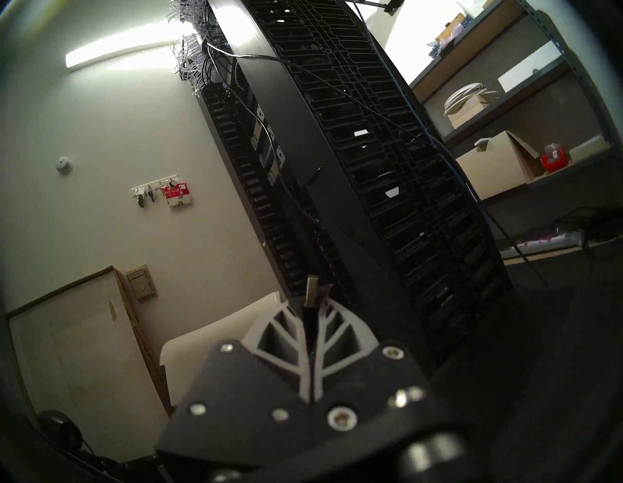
Which one is less deep in the scene, the spot at pixel 194,306 or the spot at pixel 443,345? The spot at pixel 443,345
What distance separates the spot at pixel 513,403 from the camera? (in cm) Approximately 20.3 centimeters
How far off is the spot at pixel 278,253 from whoever took this picture? (in cm) Approximately 100.1 centimeters
